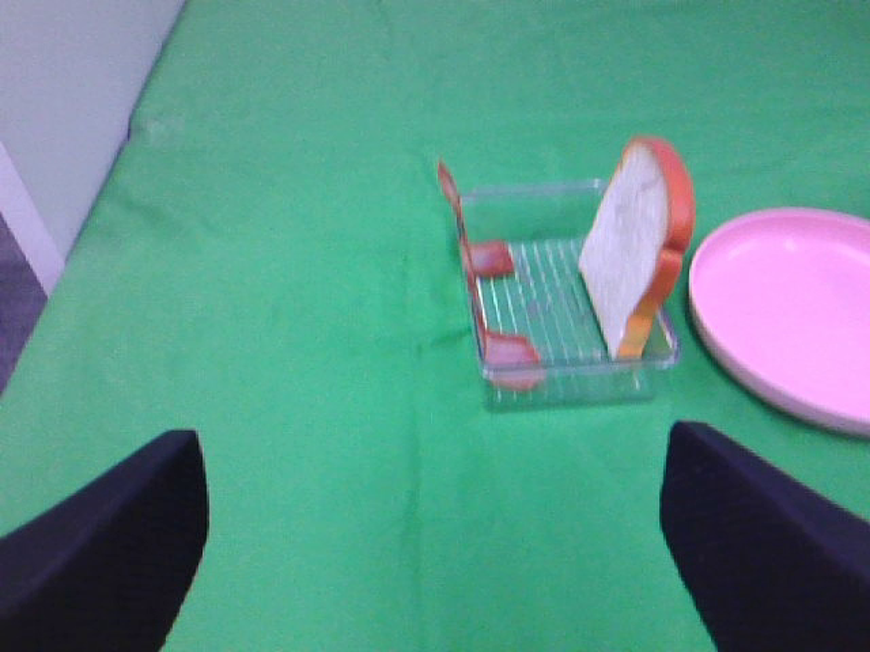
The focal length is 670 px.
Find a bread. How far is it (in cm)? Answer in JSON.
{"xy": [635, 245], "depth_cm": 46.1}
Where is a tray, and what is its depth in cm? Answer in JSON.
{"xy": [511, 284], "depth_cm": 55.5}
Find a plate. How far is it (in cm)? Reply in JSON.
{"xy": [780, 275], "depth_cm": 54.7}
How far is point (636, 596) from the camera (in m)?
0.379
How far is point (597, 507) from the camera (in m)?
0.417
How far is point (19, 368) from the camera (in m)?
0.497
